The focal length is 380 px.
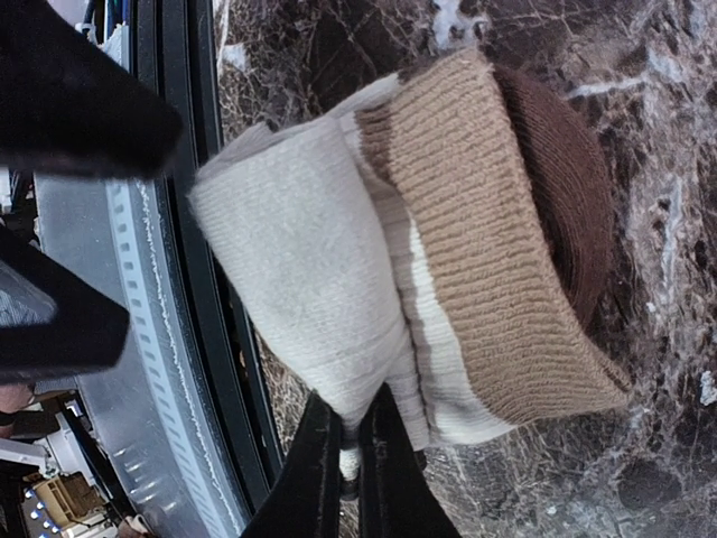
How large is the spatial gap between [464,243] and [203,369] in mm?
150

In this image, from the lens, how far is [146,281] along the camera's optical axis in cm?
18.2

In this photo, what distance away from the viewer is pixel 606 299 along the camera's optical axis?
64 millimetres

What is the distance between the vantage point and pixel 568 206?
0.058 m

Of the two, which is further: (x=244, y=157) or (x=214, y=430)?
(x=214, y=430)

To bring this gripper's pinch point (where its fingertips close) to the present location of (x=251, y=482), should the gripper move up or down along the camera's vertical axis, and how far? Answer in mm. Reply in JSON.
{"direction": "down", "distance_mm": 79}

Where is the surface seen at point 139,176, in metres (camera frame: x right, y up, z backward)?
(-0.025, 0.011, -0.041)

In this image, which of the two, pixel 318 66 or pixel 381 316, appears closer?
pixel 381 316

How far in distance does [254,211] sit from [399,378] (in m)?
0.045

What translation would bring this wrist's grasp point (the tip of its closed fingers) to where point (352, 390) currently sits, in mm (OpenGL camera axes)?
(0, 7, 10)

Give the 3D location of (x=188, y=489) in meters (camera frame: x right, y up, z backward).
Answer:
(-0.118, -0.163, -0.237)

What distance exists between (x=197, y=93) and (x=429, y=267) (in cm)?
11.5

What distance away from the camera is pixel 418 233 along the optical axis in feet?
0.224

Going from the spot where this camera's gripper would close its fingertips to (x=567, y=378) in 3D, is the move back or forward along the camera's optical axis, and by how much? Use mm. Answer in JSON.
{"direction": "back", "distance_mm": 24}

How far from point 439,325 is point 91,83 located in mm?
71

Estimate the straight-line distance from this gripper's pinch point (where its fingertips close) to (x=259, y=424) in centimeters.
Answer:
8.8

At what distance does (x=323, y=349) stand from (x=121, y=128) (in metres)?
0.050

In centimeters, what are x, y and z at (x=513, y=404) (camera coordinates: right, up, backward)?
(3.2, -2.6, -6.7)

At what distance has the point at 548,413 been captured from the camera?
2.50 inches

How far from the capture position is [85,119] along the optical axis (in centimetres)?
3.7

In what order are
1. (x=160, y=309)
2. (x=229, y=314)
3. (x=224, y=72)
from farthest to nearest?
(x=160, y=309) > (x=229, y=314) > (x=224, y=72)

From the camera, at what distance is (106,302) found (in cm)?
7.0

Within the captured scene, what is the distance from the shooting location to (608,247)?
60 mm

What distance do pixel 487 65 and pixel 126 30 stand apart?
20.2 cm

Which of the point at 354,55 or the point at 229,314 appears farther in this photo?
the point at 229,314

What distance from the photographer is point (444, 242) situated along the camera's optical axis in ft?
0.213

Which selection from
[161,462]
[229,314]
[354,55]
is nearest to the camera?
[354,55]
